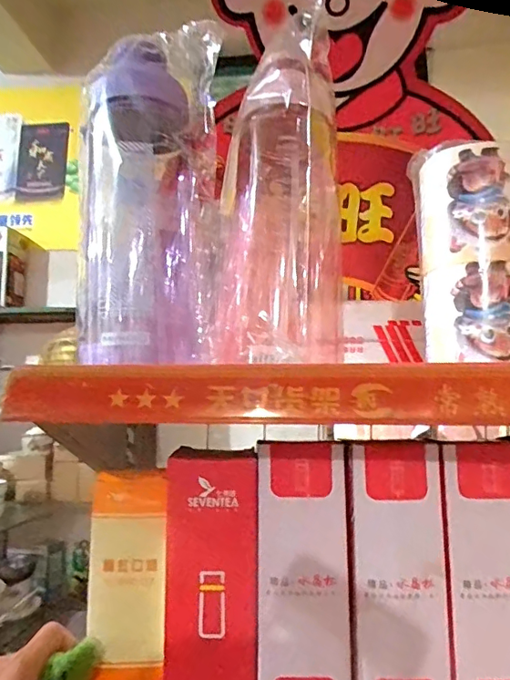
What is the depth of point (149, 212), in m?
0.403
